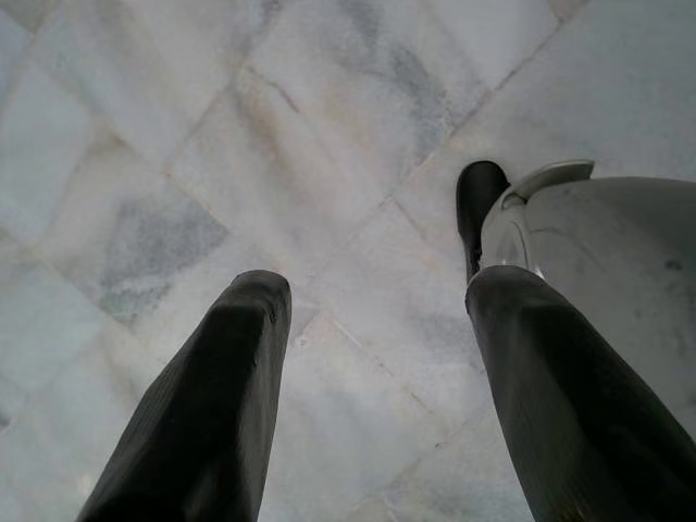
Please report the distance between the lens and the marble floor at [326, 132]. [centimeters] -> It's 61.6 cm away.
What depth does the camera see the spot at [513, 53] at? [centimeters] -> Maybe 56.5 cm.
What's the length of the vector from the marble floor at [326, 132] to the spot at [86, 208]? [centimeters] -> About 40.0 cm apart.
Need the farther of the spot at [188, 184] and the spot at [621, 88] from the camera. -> My answer is the spot at [188, 184].
